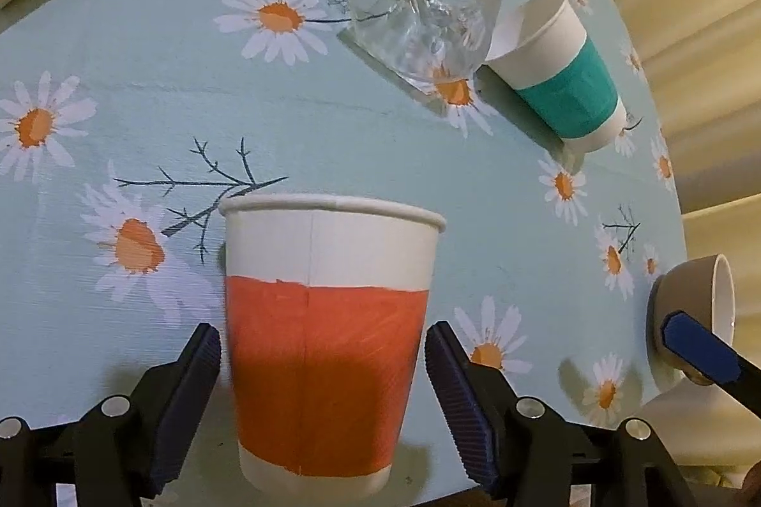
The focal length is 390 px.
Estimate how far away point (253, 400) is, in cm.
10.2
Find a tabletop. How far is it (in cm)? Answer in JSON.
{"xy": [82, 188], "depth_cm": 13.9}
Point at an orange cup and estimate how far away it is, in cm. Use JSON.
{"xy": [327, 347], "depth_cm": 9.6}
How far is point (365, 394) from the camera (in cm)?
9.7
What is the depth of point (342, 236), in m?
0.096
